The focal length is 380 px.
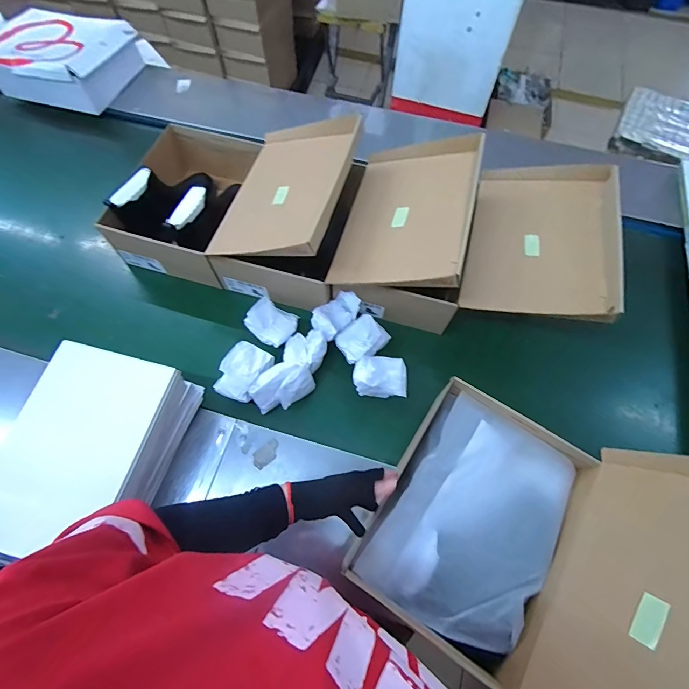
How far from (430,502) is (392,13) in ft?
6.121

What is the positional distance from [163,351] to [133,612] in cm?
74.3

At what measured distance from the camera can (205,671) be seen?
20.0 centimetres

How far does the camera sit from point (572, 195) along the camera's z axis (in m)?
0.810

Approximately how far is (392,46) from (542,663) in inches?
82.59

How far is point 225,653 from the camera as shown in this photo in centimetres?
21.4

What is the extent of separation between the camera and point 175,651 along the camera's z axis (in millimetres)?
201

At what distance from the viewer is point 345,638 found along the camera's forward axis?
0.872 ft

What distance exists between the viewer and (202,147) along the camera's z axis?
1.007 metres

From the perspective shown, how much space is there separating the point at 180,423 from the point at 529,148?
1621 mm

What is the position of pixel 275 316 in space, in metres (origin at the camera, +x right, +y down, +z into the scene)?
(-0.148, -0.061, 0.816)

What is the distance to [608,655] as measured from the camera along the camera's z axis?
1.416 ft

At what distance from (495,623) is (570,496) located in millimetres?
221

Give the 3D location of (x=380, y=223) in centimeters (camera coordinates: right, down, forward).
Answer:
(7.2, -24.4, 76.2)

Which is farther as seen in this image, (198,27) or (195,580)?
(198,27)

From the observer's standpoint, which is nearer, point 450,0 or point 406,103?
point 450,0

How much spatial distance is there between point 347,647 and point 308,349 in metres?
0.532

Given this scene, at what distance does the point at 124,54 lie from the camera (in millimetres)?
1114

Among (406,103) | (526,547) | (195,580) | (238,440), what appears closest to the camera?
(195,580)

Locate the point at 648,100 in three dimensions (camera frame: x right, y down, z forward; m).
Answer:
(1.060, -0.850, 1.319)

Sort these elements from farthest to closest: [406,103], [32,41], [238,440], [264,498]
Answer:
[406,103] → [32,41] → [238,440] → [264,498]

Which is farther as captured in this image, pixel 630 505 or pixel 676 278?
pixel 676 278

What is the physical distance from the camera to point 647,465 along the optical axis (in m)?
0.509
